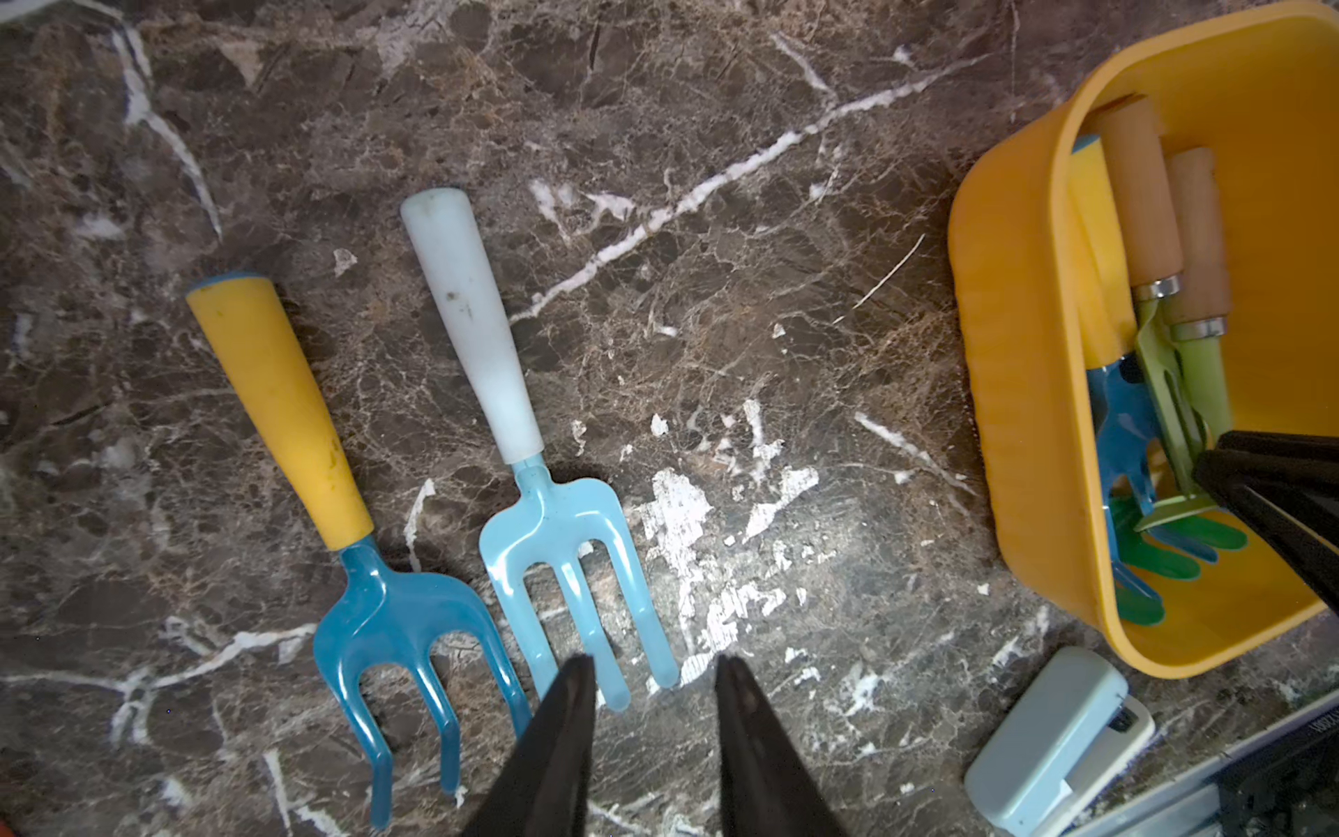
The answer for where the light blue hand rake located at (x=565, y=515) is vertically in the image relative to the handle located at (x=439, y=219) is down.
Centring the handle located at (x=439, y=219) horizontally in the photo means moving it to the right.
